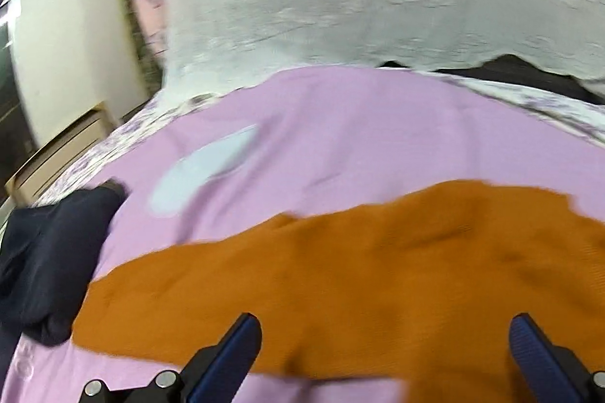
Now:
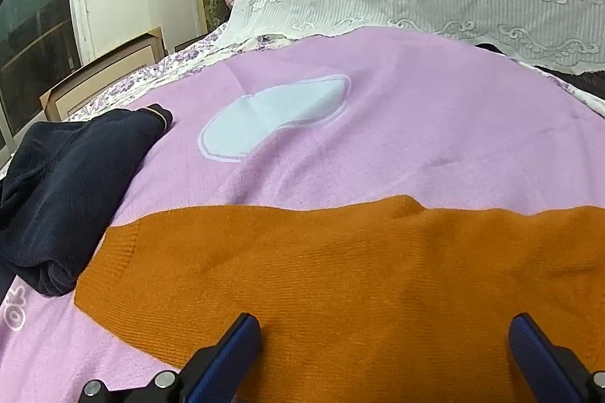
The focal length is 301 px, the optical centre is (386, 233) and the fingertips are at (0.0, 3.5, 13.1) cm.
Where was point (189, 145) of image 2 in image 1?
[141, 209]
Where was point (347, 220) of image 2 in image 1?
[246, 240]
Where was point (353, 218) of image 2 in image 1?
[250, 237]
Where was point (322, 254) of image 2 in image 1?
[232, 267]
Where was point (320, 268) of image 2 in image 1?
[231, 275]
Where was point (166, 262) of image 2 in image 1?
[134, 296]
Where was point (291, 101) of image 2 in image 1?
[216, 156]
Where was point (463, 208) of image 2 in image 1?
[337, 212]
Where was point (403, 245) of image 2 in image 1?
[280, 251]
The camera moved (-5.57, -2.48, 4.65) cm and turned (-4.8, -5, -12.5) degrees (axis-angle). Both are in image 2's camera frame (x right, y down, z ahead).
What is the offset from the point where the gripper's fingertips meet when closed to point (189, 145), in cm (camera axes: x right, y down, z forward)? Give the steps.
Same point in image 1: (141, 209)
Lens distortion: too large to triangulate
Depth ~ 24.0 cm
Right of the camera ~ -19.3 cm
Down from the camera ~ -8.6 cm
From the fingertips = (right, down, depth) - fingertips = (-19.3, -8.6, 24.0) - (0.0, 3.5, 13.1) = (-19.3, -12.1, 10.9) cm
Is that point where the fingertips would close? no
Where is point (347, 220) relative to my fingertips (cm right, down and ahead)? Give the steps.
Same point in image 1: (246, 240)
Lens distortion: too large to triangulate
Depth ~ 15.2 cm
Right of the camera = (x - centre x) * depth / focal length = (347 - 386) * 15.2 / 301 = -2.0 cm
Down from the camera = (y - centre y) * depth / focal length = (220 - 233) * 15.2 / 301 = -0.7 cm
From the fingertips = (right, down, depth) - fingertips = (-2.0, -0.7, 15.2) - (0.0, 3.5, 13.1) = (-2.0, -4.2, 2.1) cm
Is that point where the fingertips would close? no
